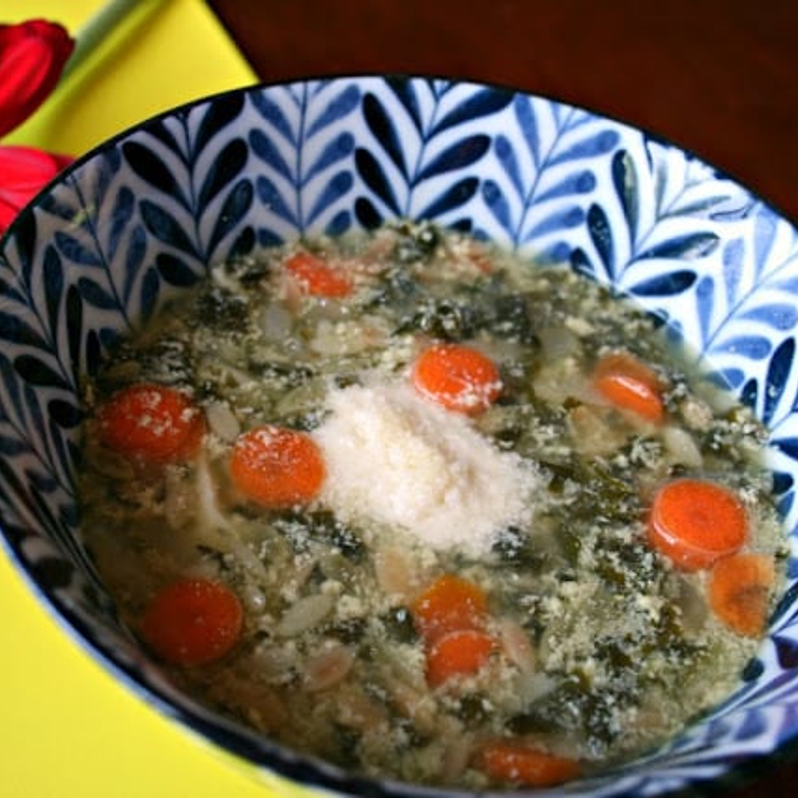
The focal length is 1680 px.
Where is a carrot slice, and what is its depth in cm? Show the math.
Position in the image: (152, 425)
Edges: (98, 415), (204, 432)
Size in pixels = √((204 − 98)² + (432 − 415)²) = 107 px
True size ≈ 1.9 cm
Depth = focal length × true size ÷ size in pixels = 1680 × 1.9 ÷ 107 = 29.8 cm
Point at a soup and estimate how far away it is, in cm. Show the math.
Position in the image: (428, 509)
Edges: (86, 425), (770, 598)
Size in pixels = √((770 − 86)² + (598 − 425)²) = 706 px
True size ≈ 12.3 cm
Depth = focal length × true size ÷ size in pixels = 1680 × 12.3 ÷ 706 = 29.3 cm
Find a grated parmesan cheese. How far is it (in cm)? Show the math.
Position in the image: (419, 470)
Edges: (322, 425), (527, 518)
Size in pixels = √((527 − 322)² + (518 − 425)²) = 225 px
True size ≈ 4.0 cm
Depth = focal length × true size ÷ size in pixels = 1680 × 4.0 ÷ 225 = 29.9 cm
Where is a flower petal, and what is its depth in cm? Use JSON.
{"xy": [15, 75], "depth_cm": 32.8}
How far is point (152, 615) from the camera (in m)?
0.276
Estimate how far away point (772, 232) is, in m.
0.313
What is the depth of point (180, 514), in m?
0.291
